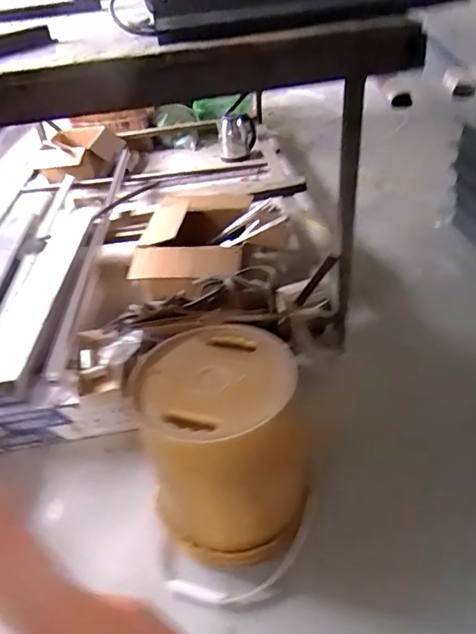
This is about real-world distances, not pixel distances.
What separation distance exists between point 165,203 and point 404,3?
1260mm

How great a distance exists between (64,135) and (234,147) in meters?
0.891

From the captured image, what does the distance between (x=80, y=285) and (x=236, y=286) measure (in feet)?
2.153

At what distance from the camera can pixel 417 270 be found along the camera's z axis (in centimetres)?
157.4

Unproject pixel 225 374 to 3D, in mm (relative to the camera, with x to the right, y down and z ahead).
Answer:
(-19, 95, 779)

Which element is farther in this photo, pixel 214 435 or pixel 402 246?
pixel 402 246

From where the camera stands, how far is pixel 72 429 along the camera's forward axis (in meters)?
1.144

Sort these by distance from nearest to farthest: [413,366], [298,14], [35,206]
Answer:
[298,14] → [413,366] → [35,206]

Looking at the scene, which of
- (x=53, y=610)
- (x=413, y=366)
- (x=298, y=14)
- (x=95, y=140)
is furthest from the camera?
(x=95, y=140)

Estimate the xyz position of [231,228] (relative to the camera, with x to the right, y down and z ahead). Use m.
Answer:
(-0.018, -0.279, 1.549)

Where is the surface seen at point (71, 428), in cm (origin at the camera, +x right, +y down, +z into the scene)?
(-38.8, 26.4, 114.0)

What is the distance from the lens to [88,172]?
224.5cm

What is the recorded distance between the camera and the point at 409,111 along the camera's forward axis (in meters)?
2.401

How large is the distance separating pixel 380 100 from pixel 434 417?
1672 millimetres

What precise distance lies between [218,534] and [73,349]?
0.601 metres

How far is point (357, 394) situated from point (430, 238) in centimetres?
90.1

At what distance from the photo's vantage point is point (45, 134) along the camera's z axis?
2.628 meters

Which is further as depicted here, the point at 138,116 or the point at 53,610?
the point at 138,116

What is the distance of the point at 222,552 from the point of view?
2.731 feet

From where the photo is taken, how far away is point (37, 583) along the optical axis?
0.306 meters

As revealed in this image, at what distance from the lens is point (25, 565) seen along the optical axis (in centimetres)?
30.6

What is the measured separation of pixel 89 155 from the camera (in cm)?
230.2

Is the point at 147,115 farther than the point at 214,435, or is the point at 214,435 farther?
the point at 147,115
